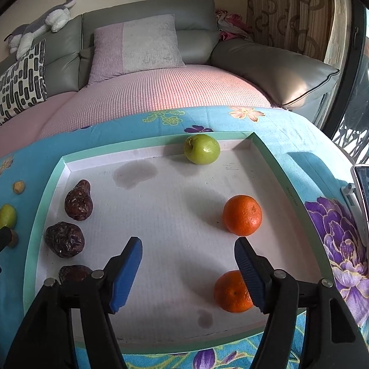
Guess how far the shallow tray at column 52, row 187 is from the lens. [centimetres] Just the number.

18.3

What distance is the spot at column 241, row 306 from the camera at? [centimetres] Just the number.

9.8

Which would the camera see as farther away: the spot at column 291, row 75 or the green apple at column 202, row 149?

spot at column 291, row 75

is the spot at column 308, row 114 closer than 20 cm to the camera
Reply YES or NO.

NO

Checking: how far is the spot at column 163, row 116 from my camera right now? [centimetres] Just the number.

32.0

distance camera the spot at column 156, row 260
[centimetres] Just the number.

14.8

